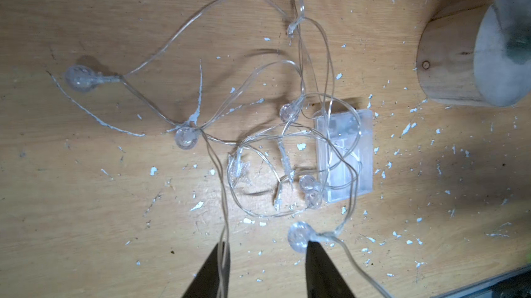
From the fingertips, the distance to the round bulb at pixel x=301, y=234 comes to 13.4 cm.
